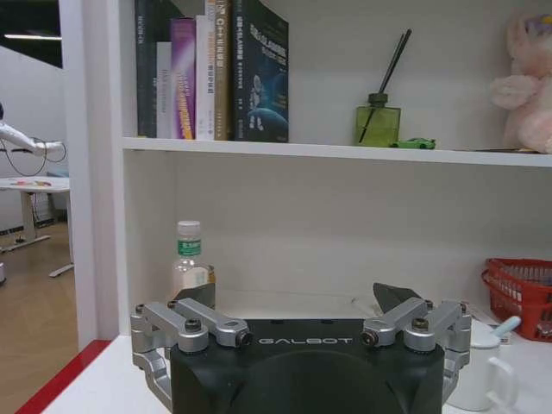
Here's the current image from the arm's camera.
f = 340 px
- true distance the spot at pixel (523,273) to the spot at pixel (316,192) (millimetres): 502
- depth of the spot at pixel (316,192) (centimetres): 77.4
